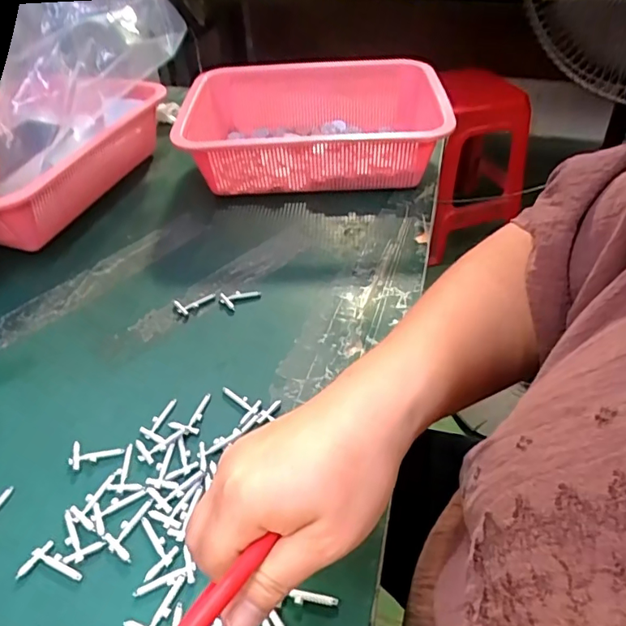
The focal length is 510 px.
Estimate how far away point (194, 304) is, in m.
0.47
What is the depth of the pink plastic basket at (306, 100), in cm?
60.5
